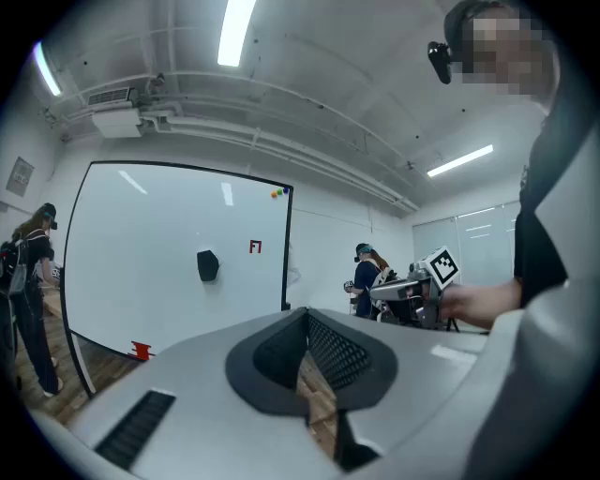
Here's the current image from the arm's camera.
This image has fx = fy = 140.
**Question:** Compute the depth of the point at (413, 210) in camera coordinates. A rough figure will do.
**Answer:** 2.9 m

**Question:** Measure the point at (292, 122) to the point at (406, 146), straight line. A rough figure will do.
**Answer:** 2.3 m

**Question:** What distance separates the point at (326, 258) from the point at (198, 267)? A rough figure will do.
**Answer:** 2.0 m

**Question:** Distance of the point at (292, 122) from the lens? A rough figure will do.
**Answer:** 1.7 m

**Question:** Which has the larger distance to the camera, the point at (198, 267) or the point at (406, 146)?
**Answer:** The point at (406, 146)

